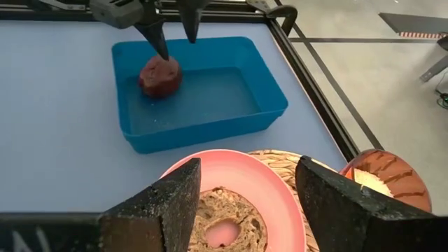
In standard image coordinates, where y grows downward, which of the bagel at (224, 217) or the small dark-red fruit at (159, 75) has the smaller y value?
the small dark-red fruit
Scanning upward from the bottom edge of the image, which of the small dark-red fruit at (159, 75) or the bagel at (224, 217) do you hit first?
the bagel
